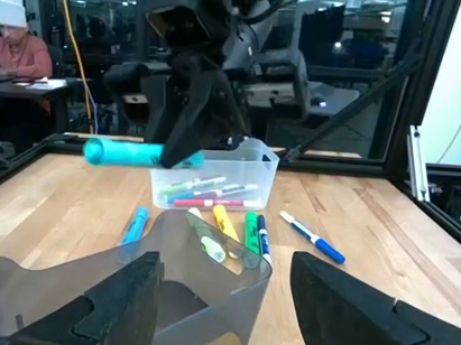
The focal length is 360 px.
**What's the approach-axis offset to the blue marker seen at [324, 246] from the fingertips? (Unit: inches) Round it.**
around 12 inches

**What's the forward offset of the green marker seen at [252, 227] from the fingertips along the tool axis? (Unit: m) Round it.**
around 0.36 meters

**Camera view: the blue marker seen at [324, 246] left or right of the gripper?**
right

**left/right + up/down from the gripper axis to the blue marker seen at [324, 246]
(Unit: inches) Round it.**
right: 6 inches, then down: 6 inches

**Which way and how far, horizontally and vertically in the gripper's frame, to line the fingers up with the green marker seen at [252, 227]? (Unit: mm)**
right: 78 millimeters, then down: 143 millimeters

